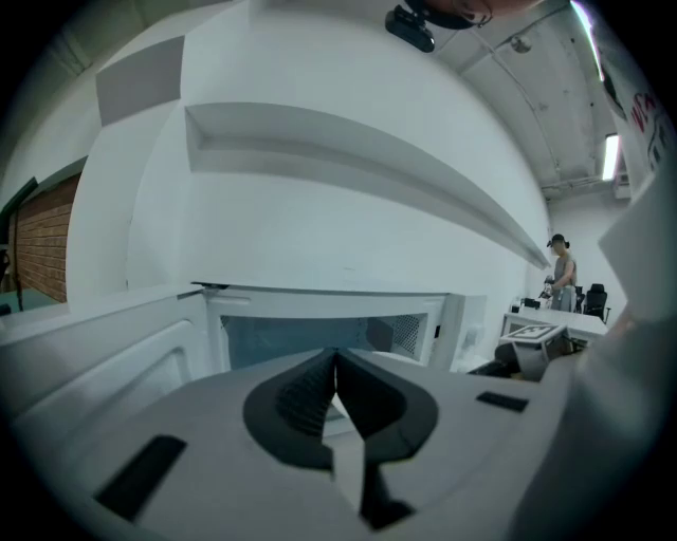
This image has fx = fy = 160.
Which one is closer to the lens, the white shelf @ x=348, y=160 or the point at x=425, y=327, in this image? point at x=425, y=327
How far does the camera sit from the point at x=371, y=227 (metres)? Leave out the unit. 0.566
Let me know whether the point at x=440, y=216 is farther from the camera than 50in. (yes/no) No.
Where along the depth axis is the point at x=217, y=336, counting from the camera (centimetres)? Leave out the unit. 13.8
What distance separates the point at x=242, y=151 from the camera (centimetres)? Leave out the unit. 41.5
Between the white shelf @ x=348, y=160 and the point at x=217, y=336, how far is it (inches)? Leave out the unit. 25.4
